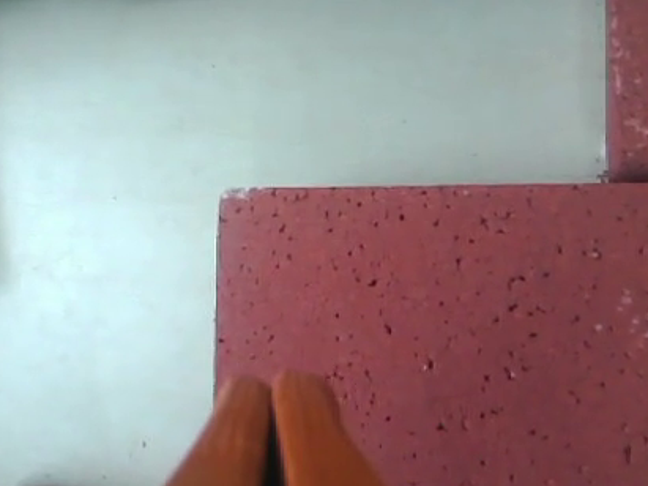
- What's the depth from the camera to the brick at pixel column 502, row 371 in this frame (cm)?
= 21.6
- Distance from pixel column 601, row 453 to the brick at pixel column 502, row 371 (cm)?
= 3.1
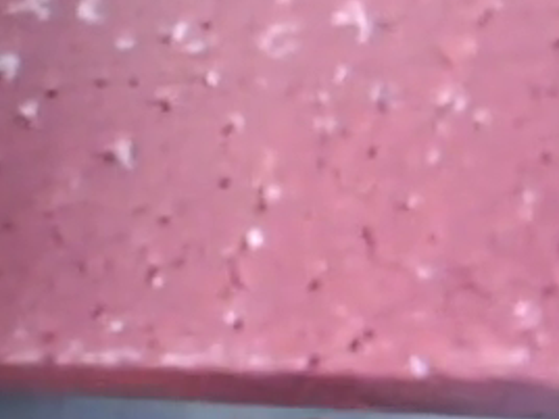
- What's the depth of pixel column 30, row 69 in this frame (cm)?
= 11.1
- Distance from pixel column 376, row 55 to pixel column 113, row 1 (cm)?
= 3.0
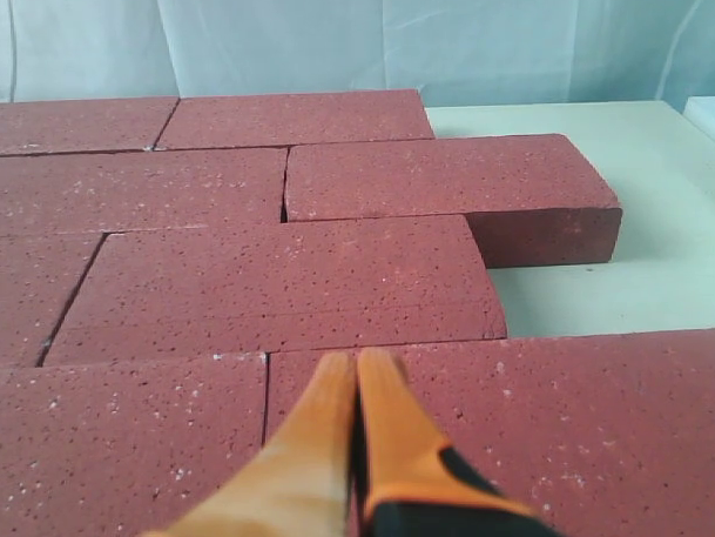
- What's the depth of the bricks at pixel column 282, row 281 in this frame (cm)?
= 33.8
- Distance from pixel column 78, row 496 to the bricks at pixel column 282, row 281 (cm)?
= 14.6
